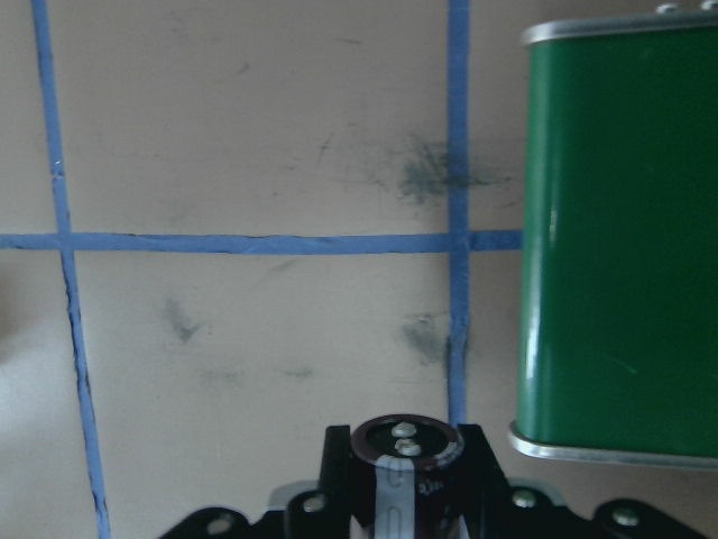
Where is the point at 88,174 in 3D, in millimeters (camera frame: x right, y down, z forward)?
(-166, -57, 312)

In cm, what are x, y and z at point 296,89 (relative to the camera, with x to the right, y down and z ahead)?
(-3.6, -9.5, 27.5)

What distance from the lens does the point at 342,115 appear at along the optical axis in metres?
0.271

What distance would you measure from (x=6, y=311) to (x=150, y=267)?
0.117m

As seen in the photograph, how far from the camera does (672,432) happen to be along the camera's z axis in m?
0.195

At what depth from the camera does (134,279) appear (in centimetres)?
31.9

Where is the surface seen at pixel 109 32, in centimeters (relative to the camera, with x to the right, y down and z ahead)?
(-14.4, -13.4, 29.3)

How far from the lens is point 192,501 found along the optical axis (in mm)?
339

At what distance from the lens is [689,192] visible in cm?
18.2

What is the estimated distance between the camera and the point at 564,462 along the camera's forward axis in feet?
0.912

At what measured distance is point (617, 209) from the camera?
0.616 ft

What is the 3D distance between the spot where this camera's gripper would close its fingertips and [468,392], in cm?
13.0

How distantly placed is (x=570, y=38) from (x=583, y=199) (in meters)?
0.056

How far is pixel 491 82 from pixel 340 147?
0.270ft

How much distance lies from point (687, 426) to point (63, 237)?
34.5 centimetres

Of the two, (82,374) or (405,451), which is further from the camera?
(82,374)

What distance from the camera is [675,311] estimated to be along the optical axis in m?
0.190

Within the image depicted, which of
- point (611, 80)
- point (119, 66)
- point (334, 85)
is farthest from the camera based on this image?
point (119, 66)

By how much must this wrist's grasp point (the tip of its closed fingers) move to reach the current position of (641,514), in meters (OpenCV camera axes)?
(0.043, -0.009, -0.057)

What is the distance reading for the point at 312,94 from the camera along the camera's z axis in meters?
0.273

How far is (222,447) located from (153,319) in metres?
0.091

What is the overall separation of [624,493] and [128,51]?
36.4 cm

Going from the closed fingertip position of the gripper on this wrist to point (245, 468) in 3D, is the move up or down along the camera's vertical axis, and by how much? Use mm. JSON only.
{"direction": "down", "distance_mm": 67}

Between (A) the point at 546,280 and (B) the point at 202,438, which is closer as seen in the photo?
(A) the point at 546,280

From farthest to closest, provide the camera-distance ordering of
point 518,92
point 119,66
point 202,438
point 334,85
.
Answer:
point 202,438 > point 119,66 > point 334,85 > point 518,92

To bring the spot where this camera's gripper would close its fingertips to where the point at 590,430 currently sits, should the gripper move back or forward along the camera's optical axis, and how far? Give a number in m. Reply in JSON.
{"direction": "forward", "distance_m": 0.041}
